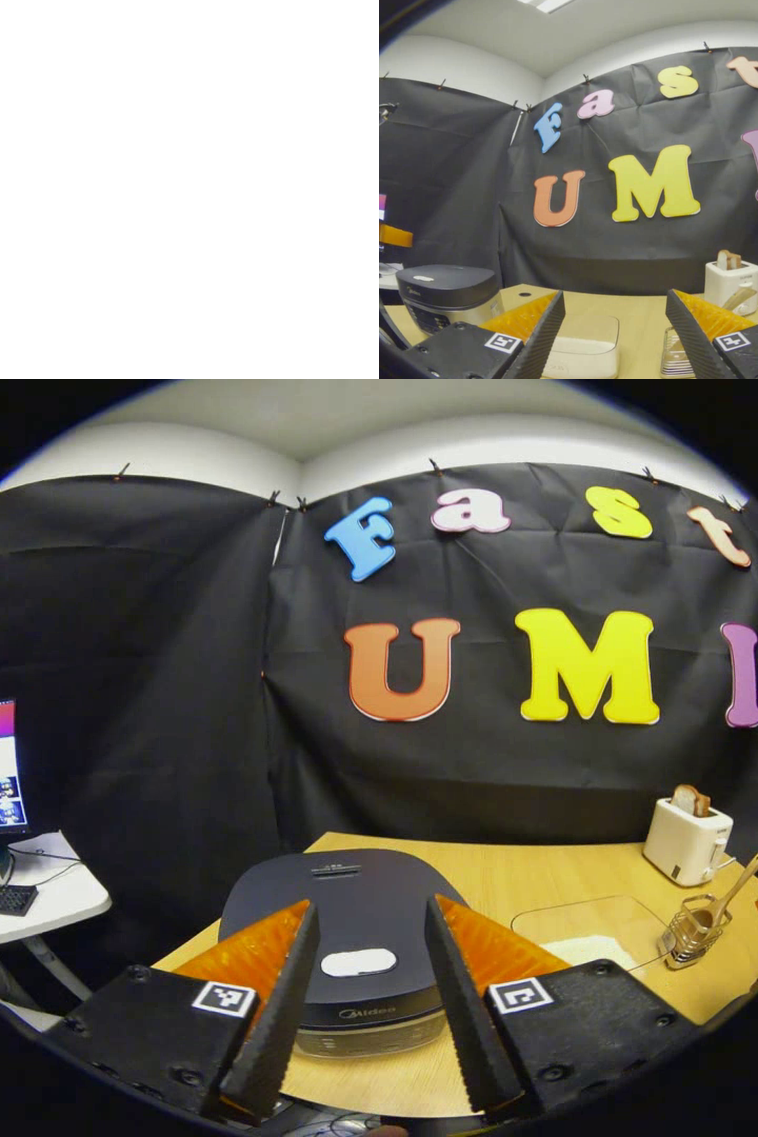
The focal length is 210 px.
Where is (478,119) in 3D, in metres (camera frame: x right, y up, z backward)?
(-0.690, 0.602, -1.359)

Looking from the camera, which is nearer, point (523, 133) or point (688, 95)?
point (688, 95)

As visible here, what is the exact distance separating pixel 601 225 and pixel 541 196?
44.2 centimetres

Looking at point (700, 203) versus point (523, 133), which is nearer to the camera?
point (700, 203)

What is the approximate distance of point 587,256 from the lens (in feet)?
2.814

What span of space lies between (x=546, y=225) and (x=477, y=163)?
27.71 inches

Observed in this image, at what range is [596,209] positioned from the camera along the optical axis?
0.897 meters

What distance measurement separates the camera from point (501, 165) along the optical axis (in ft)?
4.800

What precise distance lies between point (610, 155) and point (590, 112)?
1.238ft

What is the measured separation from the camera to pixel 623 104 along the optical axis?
984mm

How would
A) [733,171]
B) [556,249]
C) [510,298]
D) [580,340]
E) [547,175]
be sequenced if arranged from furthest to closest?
[547,175] > [556,249] > [510,298] > [733,171] > [580,340]

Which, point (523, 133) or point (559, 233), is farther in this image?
point (523, 133)

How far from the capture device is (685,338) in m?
0.071

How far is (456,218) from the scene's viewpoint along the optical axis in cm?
111.5

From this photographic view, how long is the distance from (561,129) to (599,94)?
33.3 cm

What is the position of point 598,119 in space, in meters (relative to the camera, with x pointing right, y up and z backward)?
(0.144, 0.435, -1.059)

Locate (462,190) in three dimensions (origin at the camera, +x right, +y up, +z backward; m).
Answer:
(-0.673, 0.023, -1.194)

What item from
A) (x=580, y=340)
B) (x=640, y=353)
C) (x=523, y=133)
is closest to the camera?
(x=640, y=353)

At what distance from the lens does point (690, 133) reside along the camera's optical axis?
70.8 cm

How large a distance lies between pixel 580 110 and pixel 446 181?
937 millimetres

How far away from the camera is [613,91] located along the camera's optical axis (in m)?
1.069

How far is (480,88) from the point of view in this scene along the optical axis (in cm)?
162.1

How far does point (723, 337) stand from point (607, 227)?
80.6 centimetres
